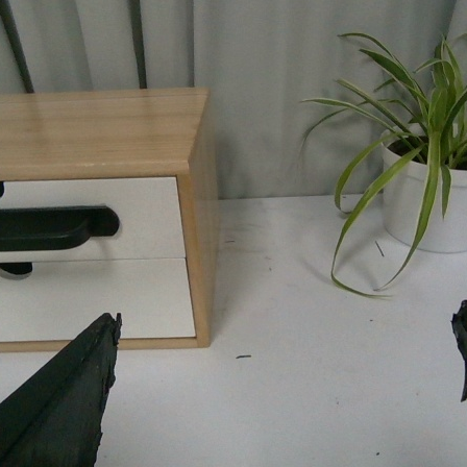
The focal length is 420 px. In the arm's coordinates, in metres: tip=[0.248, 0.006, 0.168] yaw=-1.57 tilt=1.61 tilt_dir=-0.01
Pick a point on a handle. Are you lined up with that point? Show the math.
Handle: pixel (6, 227)
Spot straight below the gripper: below the picture
Error right in the picture ≈ -0.197 m
Error up in the picture ≈ 0.216 m
Picture right, in the arm's axes = (cos(yaw), sin(yaw)) = (cos(-1.57), sin(-1.57)) = (0.001, -1.000)
Picture up, in the arm's axes = (-sin(yaw), cos(yaw)) = (1.000, 0.001)
Move = error right × picture right + error up × picture up = -0.197 × (0.001, -1.000) + 0.216 × (1.000, 0.001) = (0.216, 0.197) m
New position = tip + move = (0.248, 0.006) + (0.216, 0.197) = (0.464, 0.203) m
Length of the move = √(0.216² + 0.197²) = 0.292 m
Lined up (within 0.02 m)? 0.292 ≥ 0.02, so no
